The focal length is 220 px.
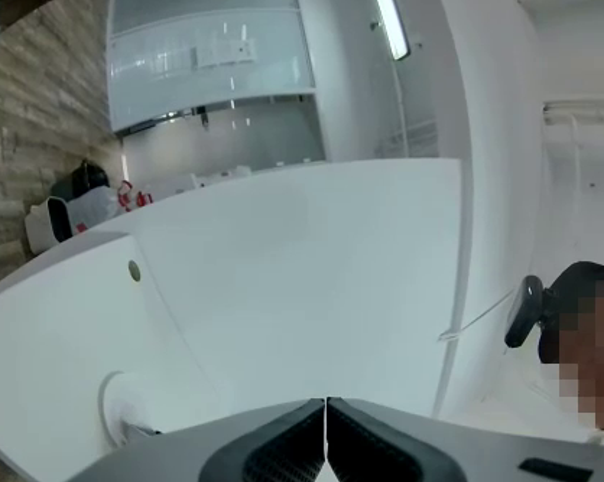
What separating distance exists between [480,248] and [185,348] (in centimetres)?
159.0

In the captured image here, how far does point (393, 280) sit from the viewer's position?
945 millimetres

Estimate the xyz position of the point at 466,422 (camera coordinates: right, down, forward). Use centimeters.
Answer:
(180.9, 194.7, 146.9)

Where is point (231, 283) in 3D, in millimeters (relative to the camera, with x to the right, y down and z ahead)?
(-239, 139, 722)

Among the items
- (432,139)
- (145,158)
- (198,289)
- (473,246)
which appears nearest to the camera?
(198,289)

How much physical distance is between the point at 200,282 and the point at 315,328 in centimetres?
47.9

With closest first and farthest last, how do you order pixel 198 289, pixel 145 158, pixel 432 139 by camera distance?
pixel 198 289 → pixel 432 139 → pixel 145 158

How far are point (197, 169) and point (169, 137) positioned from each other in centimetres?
60.6

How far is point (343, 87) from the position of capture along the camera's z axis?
2.865 meters

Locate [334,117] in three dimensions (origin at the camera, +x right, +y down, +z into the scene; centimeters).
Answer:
(39.6, -166.9, 282.0)

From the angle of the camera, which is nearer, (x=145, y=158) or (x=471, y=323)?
(x=471, y=323)

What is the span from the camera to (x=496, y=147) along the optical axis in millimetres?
1025

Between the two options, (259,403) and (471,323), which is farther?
(471,323)

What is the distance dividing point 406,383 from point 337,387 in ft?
1.906

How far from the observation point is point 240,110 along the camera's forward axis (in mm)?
2921

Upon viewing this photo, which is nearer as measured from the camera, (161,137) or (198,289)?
(198,289)

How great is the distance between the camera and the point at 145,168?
271.9cm

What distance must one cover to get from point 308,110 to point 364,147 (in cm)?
99.6

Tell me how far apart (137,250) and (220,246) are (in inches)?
10.10

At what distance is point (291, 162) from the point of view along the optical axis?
10.409 feet

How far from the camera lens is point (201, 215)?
0.671m

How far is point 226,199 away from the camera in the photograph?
2.257ft

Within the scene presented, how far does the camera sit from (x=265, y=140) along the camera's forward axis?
304.6 centimetres
